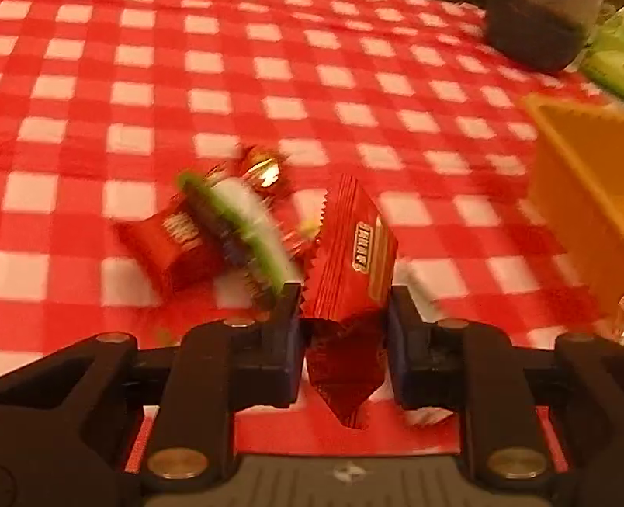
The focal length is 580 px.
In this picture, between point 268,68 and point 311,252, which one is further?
point 268,68

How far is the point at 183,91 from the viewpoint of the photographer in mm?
384

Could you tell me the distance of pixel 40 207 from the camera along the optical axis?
276mm

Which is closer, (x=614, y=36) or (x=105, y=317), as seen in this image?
(x=105, y=317)

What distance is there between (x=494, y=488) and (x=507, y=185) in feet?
1.22

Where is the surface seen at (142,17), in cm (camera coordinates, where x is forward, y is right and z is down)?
(44.1, -14.5, -19.2)

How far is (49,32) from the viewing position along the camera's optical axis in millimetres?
395

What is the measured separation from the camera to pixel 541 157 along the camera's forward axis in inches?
14.55

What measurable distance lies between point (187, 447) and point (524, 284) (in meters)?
0.30

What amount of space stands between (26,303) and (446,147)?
12.23 inches

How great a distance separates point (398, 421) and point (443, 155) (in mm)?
228

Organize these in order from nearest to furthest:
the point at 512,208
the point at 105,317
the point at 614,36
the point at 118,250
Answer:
1. the point at 105,317
2. the point at 118,250
3. the point at 512,208
4. the point at 614,36

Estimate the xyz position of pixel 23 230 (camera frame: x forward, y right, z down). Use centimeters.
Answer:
(26.3, -14.3, -0.6)

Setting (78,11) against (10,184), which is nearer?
(10,184)

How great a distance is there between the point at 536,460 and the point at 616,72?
2.294 feet

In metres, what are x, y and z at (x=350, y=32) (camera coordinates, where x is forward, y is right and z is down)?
(0.516, 0.035, -0.207)

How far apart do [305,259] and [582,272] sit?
7.46 inches

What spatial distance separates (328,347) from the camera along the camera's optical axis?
138 millimetres

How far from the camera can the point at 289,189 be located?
0.33m

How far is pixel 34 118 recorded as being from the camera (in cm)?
32.0

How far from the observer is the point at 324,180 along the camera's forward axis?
35.3cm

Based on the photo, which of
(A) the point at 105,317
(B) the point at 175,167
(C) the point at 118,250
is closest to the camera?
(A) the point at 105,317

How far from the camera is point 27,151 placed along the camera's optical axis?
0.30 metres
